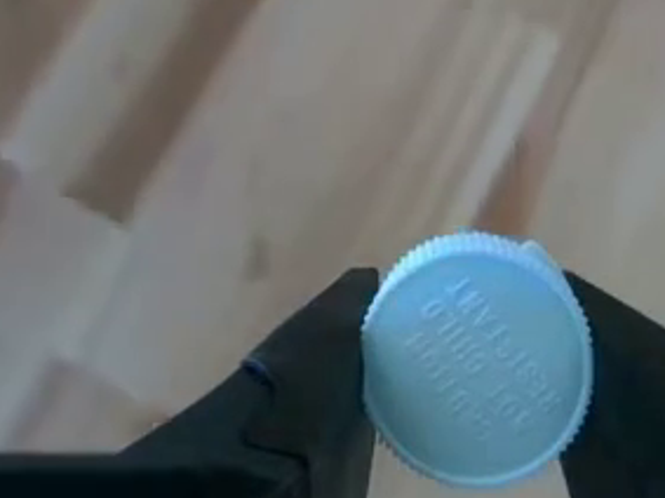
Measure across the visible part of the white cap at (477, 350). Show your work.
Physical size ≈ 2.8 cm
Edges: (477, 233), (477, 485)
Size in the image = 485 - 233 = 252 px
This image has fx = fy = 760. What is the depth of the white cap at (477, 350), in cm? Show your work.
Depth = focal length * physical size / size in the image = 760 * 2.8 / 252 = 8.4 cm
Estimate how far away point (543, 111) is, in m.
0.234
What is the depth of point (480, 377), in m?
0.083
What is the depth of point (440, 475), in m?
0.084
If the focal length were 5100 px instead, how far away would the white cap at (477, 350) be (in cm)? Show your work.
Depth = focal length * physical size / size in the image = 5100 * 2.8 / 252 = 56.7 cm
